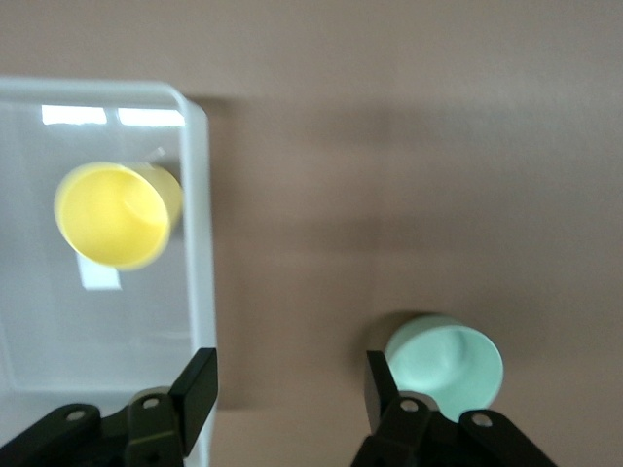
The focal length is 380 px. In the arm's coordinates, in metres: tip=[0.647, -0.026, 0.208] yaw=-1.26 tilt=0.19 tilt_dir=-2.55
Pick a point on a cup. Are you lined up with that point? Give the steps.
Cup: pixel (115, 214)
Going straight down, the gripper lands at: (291, 243)
Error right in the picture ≈ -0.146 m
Error up in the picture ≈ 0.043 m
Picture right, in the arm's axes = (cos(yaw), sin(yaw)) = (cos(-1.26), sin(-1.26)) = (0.306, -0.952)
Picture up, in the arm's axes = (-sin(yaw), cos(yaw)) = (0.952, 0.306)
Move = error right × picture right + error up × picture up = -0.146 × (0.306, -0.952) + 0.043 × (0.952, 0.306) = (-0.004, 0.152) m
New position = tip + move = (0.647, -0.026) + (-0.004, 0.152) = (0.643, 0.126) m
Length of the move = √((-0.004)² + 0.152²) = 0.152 m
Lined up (within 0.02 m)? 0.152 ≥ 0.02, so no
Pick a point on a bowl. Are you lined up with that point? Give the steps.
Bowl: pixel (446, 363)
Going straight down, the gripper lands at: (291, 243)
Error right in the picture ≈ 0.164 m
Error up in the picture ≈ -0.145 m
Picture right, in the arm's axes = (cos(yaw), sin(yaw)) = (cos(-1.26), sin(-1.26)) = (0.306, -0.952)
Picture up, in the arm's axes = (-sin(yaw), cos(yaw)) = (0.952, 0.306)
Move = error right × picture right + error up × picture up = 0.164 × (0.306, -0.952) + (-0.145) × (0.952, 0.306) = (-0.088, -0.200) m
New position = tip + move = (0.647, -0.026) + (-0.088, -0.200) = (0.559, -0.226) m
Length of the move = √((-0.088)² + (-0.200)²) = 0.219 m
Lined up (within 0.02 m)? 0.219 ≥ 0.02, so no
